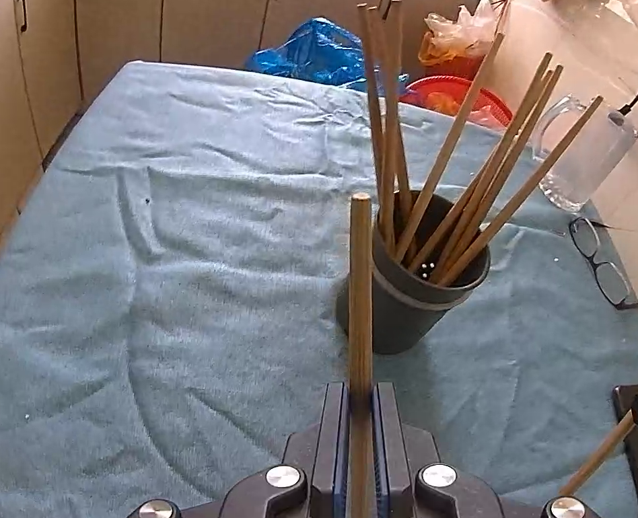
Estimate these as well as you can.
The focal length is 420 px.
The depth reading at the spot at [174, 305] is 29 centimetres.
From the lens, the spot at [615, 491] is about 26 centimetres away.
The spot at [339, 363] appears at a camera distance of 29 centimetres.
